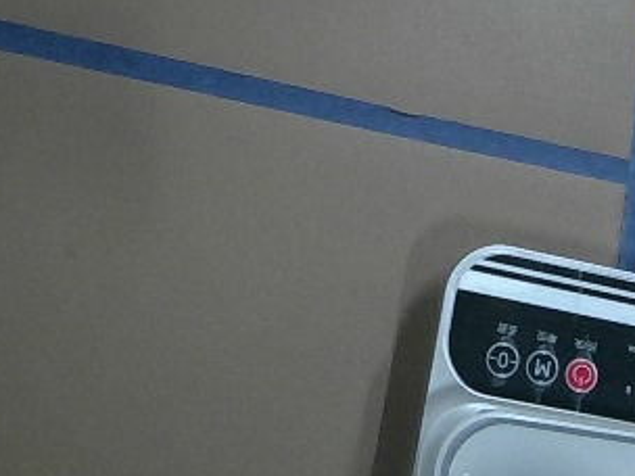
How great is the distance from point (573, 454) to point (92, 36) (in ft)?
0.703

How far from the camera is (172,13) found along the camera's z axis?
1.122 feet

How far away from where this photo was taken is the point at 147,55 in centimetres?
33.9

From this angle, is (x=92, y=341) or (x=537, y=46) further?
(x=537, y=46)

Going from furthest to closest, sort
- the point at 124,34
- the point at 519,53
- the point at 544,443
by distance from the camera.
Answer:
the point at 519,53
the point at 124,34
the point at 544,443

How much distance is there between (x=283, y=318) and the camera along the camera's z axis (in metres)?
0.341

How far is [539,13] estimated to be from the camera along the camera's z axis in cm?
36.3

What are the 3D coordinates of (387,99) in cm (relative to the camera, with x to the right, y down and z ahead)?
(2.6, -5.1, 35.2)

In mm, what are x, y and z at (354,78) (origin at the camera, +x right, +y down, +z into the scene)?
(13, -58, 350)

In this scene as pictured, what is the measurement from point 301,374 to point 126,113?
4.26 inches

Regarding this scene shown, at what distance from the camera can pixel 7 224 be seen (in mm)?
329

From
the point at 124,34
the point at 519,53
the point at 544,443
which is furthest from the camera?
the point at 519,53

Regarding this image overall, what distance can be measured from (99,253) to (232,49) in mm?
85

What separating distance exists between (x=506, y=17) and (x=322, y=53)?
2.86 inches

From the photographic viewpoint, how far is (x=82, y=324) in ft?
1.084

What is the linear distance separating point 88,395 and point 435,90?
0.161 m

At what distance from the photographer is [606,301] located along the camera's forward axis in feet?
1.108

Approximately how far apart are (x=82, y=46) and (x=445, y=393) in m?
0.171

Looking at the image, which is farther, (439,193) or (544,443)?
(439,193)

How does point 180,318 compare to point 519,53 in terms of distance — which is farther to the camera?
point 519,53

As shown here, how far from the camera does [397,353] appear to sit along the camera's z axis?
346mm

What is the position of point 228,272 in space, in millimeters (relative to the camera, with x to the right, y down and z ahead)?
(-30, 12, 339)

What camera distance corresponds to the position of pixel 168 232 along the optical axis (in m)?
0.337
